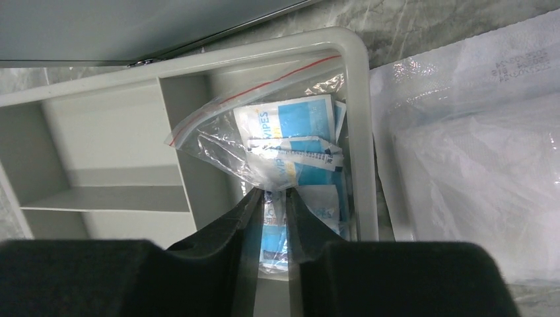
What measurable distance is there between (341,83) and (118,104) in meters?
0.14

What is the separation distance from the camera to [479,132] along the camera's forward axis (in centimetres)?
11.2

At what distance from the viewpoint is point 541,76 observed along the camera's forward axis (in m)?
0.11

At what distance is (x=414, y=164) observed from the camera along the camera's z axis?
0.397 ft

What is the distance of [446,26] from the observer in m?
0.12

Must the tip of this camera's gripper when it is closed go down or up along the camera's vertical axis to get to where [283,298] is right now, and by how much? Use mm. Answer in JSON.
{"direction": "down", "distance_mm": 65}

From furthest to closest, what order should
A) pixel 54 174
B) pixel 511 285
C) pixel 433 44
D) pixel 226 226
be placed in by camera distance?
pixel 54 174 → pixel 511 285 → pixel 433 44 → pixel 226 226

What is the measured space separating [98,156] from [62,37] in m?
0.13

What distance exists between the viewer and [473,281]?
0.03 m

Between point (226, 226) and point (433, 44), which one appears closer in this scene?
point (226, 226)

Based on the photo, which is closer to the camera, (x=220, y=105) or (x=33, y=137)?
(x=220, y=105)

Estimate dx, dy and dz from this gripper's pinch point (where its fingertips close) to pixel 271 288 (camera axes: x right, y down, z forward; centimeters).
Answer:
(-0.3, 6.3, 2.7)

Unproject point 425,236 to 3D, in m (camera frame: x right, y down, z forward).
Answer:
(0.062, 0.035, 0.126)

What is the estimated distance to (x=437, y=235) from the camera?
0.12m

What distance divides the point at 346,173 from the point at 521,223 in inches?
2.81

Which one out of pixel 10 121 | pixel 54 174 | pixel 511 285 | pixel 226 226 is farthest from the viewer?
pixel 54 174

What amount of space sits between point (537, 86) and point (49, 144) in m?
0.29

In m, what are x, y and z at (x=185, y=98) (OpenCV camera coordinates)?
(-0.048, -0.029, 0.139)

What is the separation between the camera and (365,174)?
109 millimetres

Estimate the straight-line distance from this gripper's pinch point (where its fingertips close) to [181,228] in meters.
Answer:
0.09

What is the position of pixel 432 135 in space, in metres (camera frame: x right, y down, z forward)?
(0.061, -0.009, 0.118)

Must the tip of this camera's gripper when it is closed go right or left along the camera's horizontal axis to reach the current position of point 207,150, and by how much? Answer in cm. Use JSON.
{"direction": "left", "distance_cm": 3.3}

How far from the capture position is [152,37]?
0.378 ft

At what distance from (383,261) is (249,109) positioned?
0.380 feet

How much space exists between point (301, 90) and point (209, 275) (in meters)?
0.10

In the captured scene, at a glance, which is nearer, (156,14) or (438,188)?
(156,14)

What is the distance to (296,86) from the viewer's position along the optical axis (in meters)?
0.13
